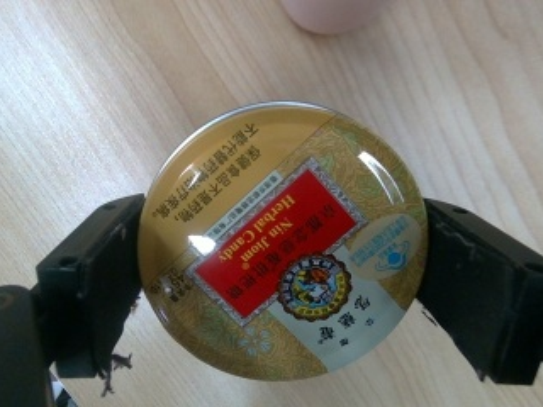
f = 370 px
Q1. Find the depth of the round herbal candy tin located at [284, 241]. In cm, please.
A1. Approximately 8.1 cm.

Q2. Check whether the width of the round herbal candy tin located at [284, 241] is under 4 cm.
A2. No

